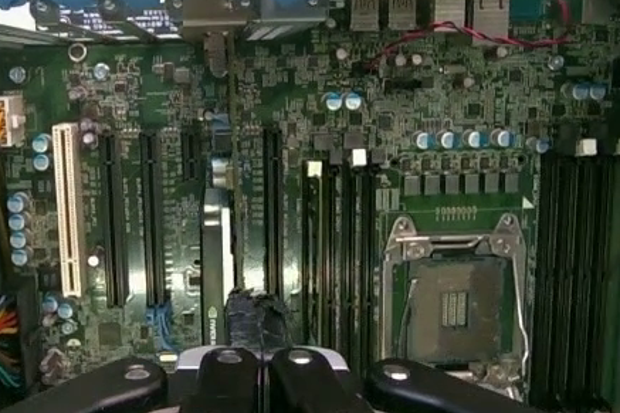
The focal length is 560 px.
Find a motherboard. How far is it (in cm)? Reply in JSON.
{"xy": [339, 166], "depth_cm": 27.6}
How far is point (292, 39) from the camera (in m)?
0.278
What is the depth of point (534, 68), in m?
0.282
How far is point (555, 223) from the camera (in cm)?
29.0
